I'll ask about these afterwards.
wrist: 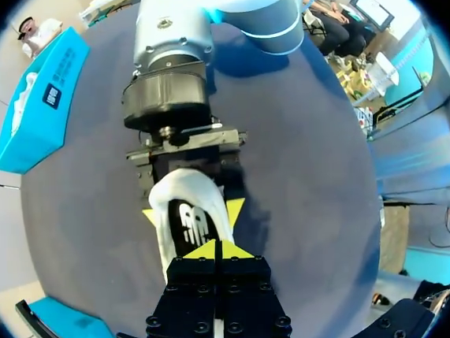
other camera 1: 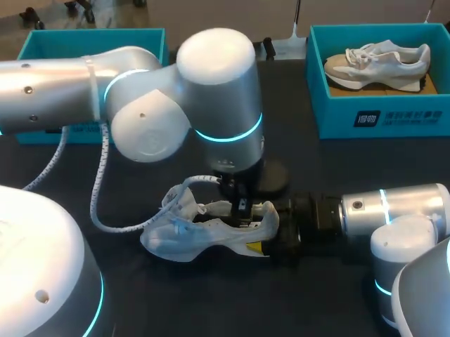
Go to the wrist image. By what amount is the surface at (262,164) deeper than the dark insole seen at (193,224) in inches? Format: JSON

{"answer_in": 2.3}

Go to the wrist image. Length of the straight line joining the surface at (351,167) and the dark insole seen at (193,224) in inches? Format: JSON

{"answer_in": 11.2}

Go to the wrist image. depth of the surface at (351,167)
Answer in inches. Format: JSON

{"answer_in": 9.6}

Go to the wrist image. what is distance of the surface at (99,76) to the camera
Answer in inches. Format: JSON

{"answer_in": 10.7}

